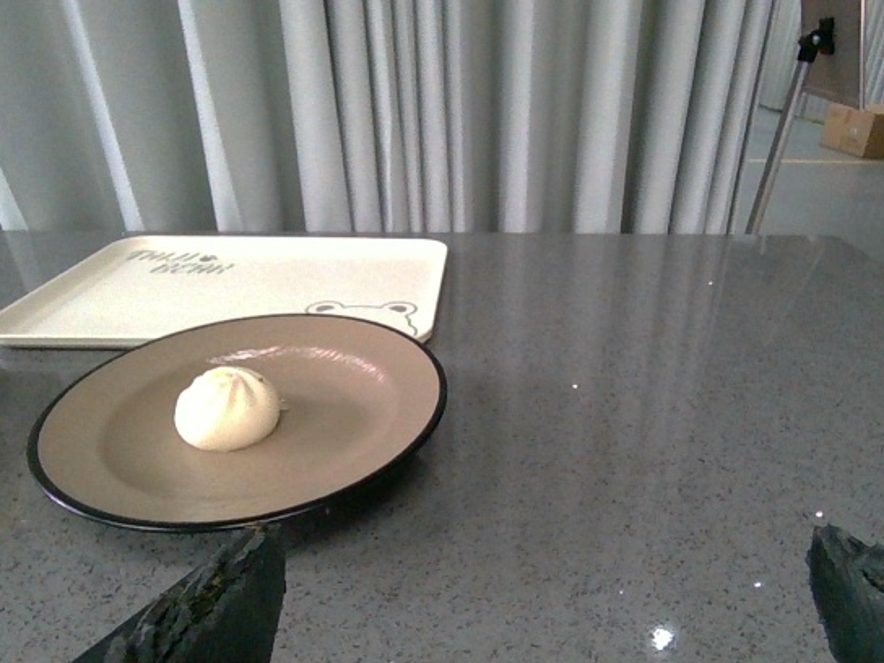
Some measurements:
[request] Distance between end-effector fingertips and the tan plate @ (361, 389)?
[reply] roughly 0.332 m
